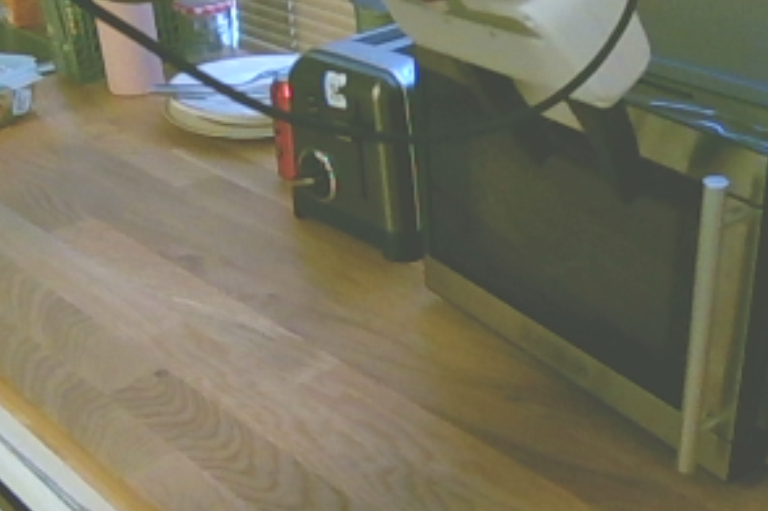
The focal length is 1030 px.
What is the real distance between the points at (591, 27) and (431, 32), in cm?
15.5
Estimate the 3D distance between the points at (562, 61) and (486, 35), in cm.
6.4
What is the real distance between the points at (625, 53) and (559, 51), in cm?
3.1
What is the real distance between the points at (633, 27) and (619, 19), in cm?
0.9
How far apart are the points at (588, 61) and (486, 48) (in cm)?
9.6
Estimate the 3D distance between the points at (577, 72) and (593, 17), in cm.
2.9
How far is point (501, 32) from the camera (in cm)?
52.9
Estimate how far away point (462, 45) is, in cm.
58.3
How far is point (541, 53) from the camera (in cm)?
51.2
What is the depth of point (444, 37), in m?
0.594
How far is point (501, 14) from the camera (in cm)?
51.8
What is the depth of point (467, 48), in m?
0.580
